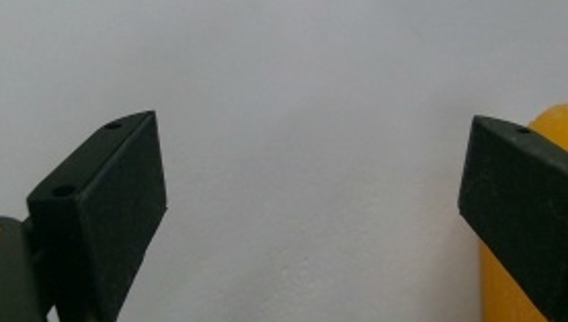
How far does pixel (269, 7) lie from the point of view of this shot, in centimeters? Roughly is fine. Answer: Around 23 centimeters.
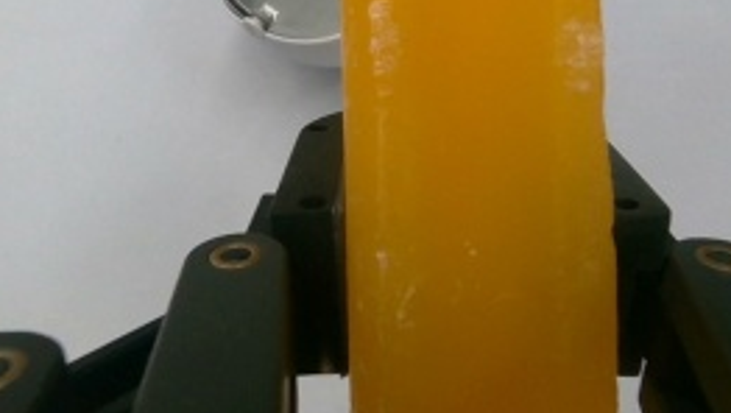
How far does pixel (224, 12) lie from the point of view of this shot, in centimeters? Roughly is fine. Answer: Around 28 centimeters.
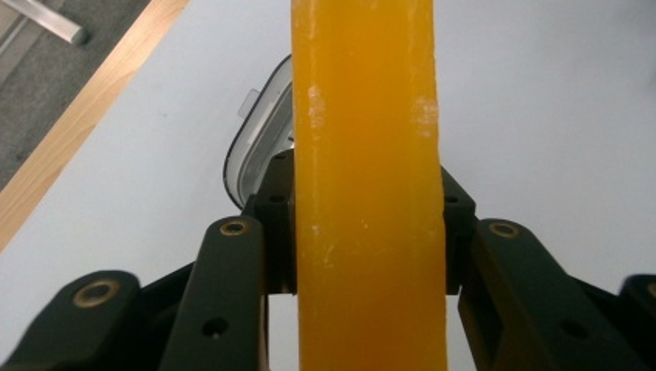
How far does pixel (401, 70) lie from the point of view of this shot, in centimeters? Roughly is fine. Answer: Around 8 centimeters.
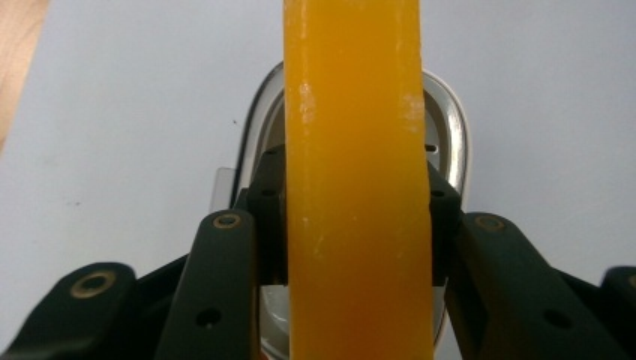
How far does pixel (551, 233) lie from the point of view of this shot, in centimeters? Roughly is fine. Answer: Around 16 centimeters.
